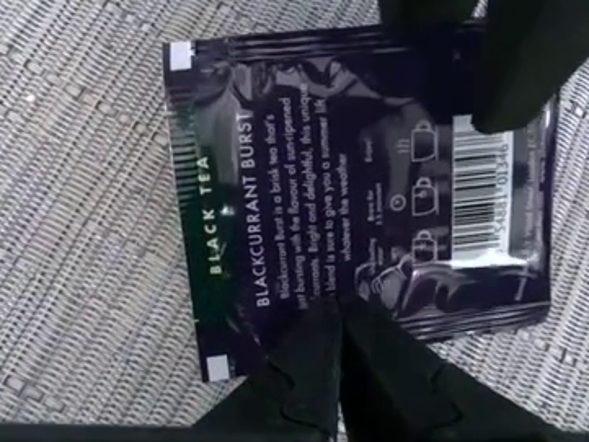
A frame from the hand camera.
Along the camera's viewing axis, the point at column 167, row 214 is 10.0 centimeters out.
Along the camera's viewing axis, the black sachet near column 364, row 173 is 9.9 centimeters out.
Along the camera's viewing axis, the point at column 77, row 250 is 9.5 centimeters out.
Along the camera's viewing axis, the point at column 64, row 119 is 9.8 centimeters out.
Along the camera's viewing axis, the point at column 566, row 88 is 12.6 centimeters out.
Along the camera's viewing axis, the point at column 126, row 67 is 10.2 centimeters out.
